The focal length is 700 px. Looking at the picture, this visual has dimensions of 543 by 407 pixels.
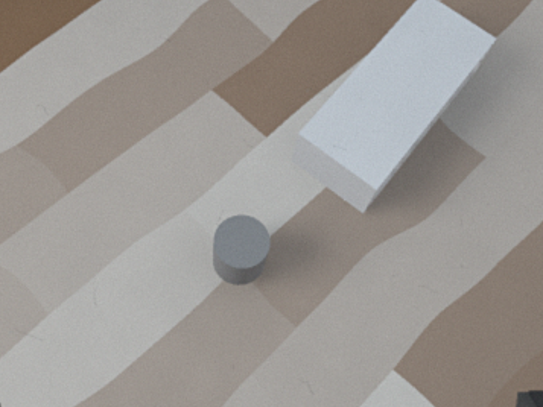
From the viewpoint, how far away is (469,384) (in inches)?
15.31

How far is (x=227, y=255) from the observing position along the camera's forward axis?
14.61 inches

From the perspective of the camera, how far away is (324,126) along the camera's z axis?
403 millimetres

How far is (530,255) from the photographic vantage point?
42.3 centimetres

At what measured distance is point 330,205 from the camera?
0.423 meters

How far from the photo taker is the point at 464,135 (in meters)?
0.451

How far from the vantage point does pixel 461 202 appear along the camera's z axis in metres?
0.432

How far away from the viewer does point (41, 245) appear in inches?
15.62

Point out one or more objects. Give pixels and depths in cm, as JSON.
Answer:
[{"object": "block", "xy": [391, 100], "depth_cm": 41.5}, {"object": "cylinder", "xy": [241, 249], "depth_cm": 37.3}]

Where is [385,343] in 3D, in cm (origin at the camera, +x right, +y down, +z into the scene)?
(6.4, 7.9, 39.3)

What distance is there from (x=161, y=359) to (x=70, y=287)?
65mm

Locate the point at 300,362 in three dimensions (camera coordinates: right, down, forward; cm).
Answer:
(1.6, 8.7, 38.5)
